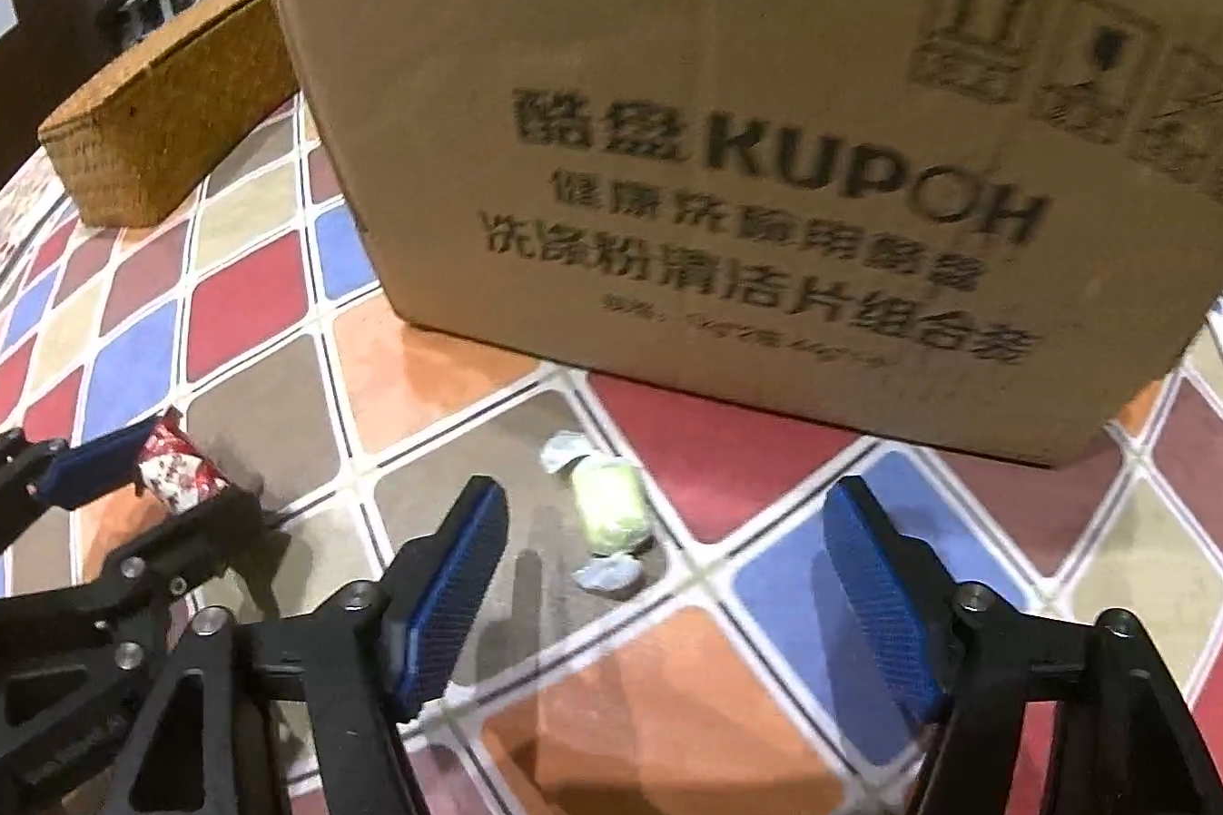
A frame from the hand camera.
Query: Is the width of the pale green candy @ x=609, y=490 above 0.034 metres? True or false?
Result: false
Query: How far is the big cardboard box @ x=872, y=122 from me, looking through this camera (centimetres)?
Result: 8.4 centimetres
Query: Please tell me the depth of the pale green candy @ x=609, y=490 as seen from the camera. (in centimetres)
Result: 14.1 centimetres
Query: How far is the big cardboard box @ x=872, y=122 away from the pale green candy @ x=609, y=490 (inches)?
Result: 4.2 inches
